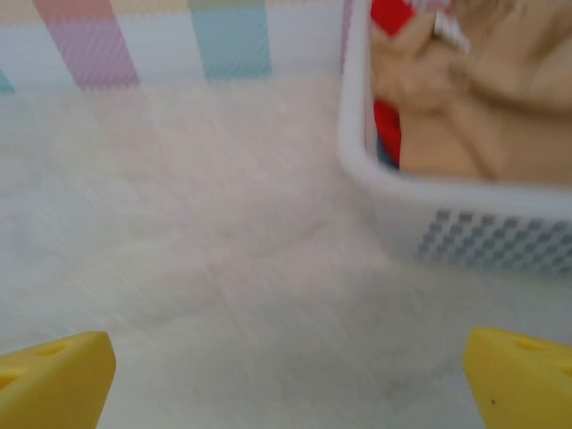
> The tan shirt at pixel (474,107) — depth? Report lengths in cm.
Approximately 19.6 centimetres.
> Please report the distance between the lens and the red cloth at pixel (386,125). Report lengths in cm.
Approximately 25.4 centimetres.
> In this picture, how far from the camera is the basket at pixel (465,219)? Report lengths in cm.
Approximately 17.5 centimetres.
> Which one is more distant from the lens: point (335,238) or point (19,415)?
Point (335,238).
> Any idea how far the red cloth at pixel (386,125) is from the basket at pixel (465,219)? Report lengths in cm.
Approximately 10.5 centimetres.
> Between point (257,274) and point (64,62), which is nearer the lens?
Point (257,274).
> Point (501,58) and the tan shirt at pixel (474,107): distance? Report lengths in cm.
Approximately 7.6 centimetres.
